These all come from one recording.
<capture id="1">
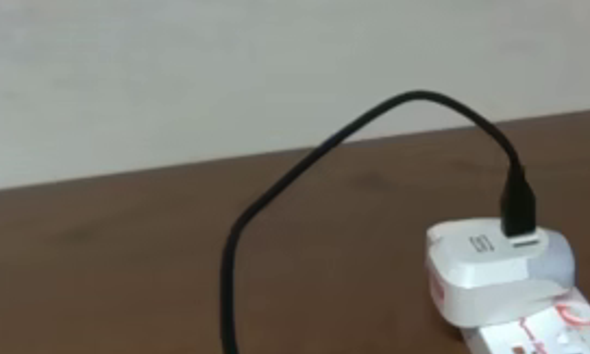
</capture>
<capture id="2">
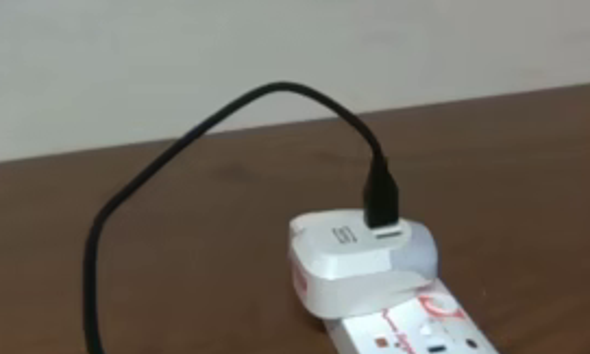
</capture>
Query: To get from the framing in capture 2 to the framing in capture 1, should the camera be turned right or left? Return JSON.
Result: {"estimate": "left"}
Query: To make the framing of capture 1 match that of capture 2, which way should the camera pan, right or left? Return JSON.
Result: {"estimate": "right"}
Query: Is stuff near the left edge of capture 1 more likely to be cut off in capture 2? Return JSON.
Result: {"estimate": "yes"}
